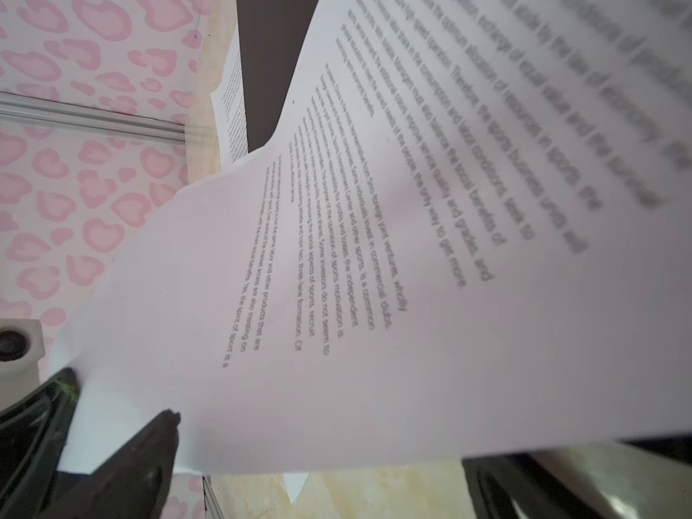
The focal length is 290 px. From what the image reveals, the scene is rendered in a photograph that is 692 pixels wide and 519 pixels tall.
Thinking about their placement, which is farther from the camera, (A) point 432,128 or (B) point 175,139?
(B) point 175,139

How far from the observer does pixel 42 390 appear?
0.119m

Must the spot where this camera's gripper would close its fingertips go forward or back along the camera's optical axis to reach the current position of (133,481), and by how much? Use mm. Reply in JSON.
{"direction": "back", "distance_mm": 27}

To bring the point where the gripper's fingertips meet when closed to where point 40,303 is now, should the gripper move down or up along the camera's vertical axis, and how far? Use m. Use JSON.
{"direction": "down", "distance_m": 0.028}

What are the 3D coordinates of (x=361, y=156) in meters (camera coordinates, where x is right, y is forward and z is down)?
(0.006, 0.138, -0.045)

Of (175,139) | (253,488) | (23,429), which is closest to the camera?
(23,429)

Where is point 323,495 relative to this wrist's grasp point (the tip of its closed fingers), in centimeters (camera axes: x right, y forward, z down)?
(-0.5, 10.1, 9.8)

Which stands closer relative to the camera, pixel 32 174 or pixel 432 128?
pixel 432 128

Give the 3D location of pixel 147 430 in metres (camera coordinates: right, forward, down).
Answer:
(-0.056, 0.076, 0.045)

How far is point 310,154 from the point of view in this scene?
0.572 ft

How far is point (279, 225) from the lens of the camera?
164mm

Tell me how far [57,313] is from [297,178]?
643mm

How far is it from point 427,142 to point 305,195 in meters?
0.076

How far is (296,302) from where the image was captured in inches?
5.23

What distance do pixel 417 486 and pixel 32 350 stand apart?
0.249 metres

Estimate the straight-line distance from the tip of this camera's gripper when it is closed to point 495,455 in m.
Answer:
0.051

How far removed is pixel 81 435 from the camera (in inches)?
4.40

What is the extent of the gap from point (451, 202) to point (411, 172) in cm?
2.1

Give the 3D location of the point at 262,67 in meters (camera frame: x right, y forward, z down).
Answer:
(-0.070, 0.234, -0.149)

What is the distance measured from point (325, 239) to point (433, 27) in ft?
0.285

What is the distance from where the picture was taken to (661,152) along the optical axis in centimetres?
6.8

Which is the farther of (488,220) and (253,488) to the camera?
(253,488)

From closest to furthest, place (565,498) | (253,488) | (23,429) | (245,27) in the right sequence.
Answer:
1. (565,498)
2. (23,429)
3. (245,27)
4. (253,488)

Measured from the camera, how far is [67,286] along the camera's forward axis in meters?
0.521

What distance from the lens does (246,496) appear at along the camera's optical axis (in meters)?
0.342

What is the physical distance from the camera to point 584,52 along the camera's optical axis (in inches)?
3.02

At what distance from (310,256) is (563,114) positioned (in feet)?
0.333
